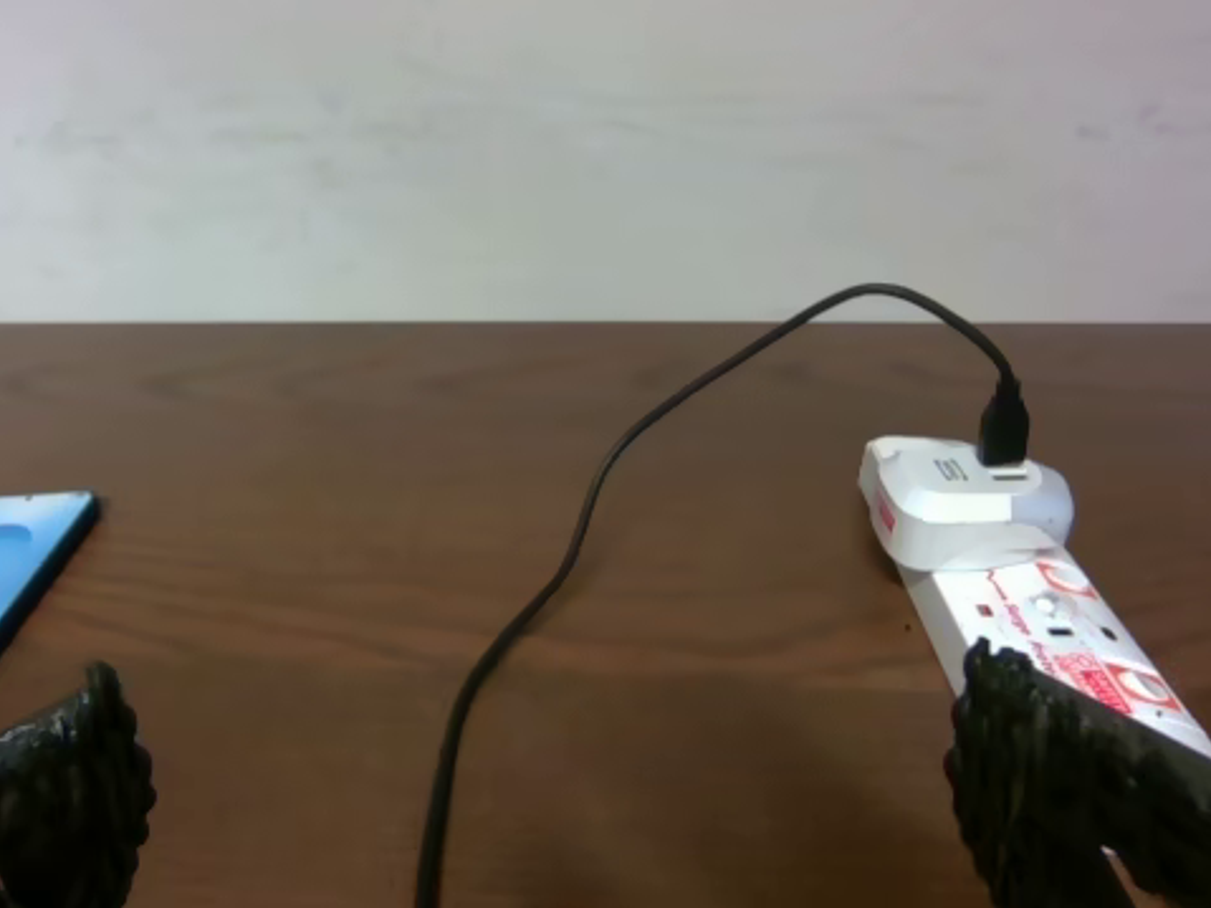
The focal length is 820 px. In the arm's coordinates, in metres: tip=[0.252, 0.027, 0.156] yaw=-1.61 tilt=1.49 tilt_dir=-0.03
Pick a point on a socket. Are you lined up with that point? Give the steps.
Socket: at (1058, 633)
Where the gripper would land, going straight down: below the image
Offset right in the image: about 0.179 m
Offset up in the image: about 0.156 m
Image right, in the arm's axes = (cos(yaw), sin(yaw)) = (cos(-1.61), sin(-1.61)) = (-0.039, -0.999)
Image up, in the arm's axes = (-sin(yaw), cos(yaw)) = (0.999, -0.039)
Move = offset right * image right + offset up * image up = 0.179 * (-0.039, -0.999) + 0.156 * (0.999, -0.039) = (0.149, -0.185) m
New position = tip + move = (0.252, 0.027) + (0.149, -0.185) = (0.401, -0.158) m
Length of the move = sqrt(0.149^2 + (-0.185)^2) = 0.238 m
Lined up (within 0.02 m)? 0.238 >= 0.02, so no
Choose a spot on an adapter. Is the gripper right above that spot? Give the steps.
Adapter: at (969, 494)
Where the gripper would land, going straight down: below the image
Offset right in the image: about 0.161 m
Offset up in the image: about 0.199 m
Image right, in the arm's axes = (cos(yaw), sin(yaw)) = (cos(-1.61), sin(-1.61)) = (-0.039, -0.999)
Image up, in the arm's axes = (-sin(yaw), cos(yaw)) = (0.999, -0.039)
Move = offset right * image right + offset up * image up = 0.161 * (-0.039, -0.999) + 0.199 * (0.999, -0.039) = (0.193, -0.169) m
New position = tip + move = (0.252, 0.027) + (0.193, -0.169) = (0.445, -0.142) m
Length of the move = sqrt(0.193^2 + (-0.169)^2) = 0.257 m
Lined up (within 0.02 m)? 0.257 >= 0.02, so no
